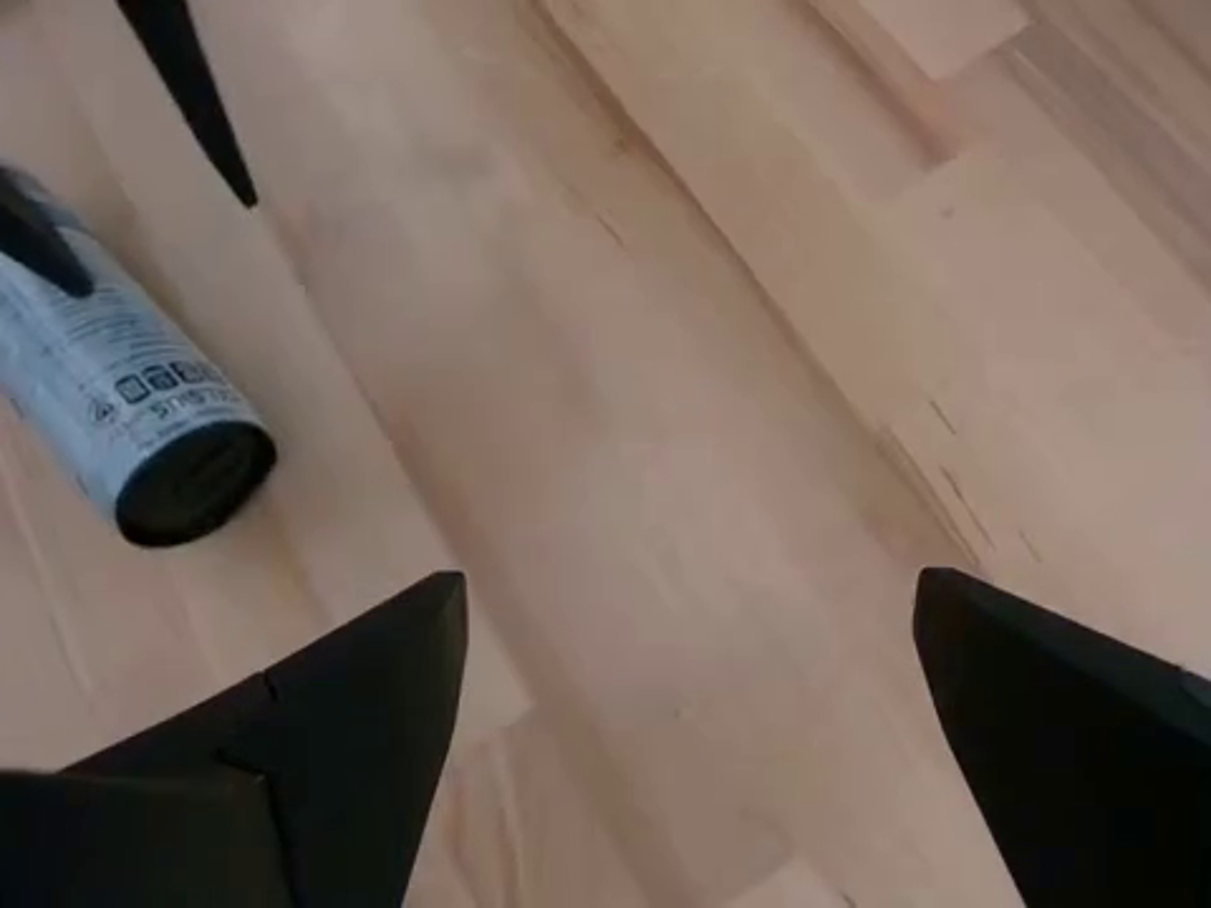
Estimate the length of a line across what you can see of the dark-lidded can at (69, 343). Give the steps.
True size: about 5.4 cm
Edges: (9, 398), (136, 283)
Apparent size = sqrt((136 - 9)^2 + (398 - 283)^2) = 171 px
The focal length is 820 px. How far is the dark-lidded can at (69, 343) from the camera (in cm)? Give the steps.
Depth = focal length * true size / apparent size = 820 * 5.4 / 171 = 25.9 cm
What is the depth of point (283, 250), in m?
0.32
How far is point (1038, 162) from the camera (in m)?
0.28
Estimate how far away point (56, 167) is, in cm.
34.5
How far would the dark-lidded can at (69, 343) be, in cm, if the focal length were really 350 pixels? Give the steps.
Depth = focal length * true size / apparent size = 350 * 5.4 / 171 = 11.1 cm
